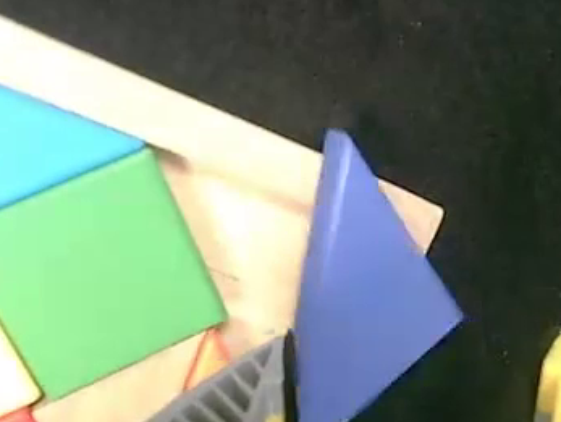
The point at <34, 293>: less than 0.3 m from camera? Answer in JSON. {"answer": true}
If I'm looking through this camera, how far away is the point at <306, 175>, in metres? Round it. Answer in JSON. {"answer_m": 0.14}
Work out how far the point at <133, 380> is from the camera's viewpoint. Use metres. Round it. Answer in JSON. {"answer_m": 0.14}
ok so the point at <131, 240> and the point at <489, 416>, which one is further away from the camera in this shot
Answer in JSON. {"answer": "point at <489, 416>"}
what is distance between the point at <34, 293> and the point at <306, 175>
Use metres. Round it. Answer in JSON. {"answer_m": 0.05}
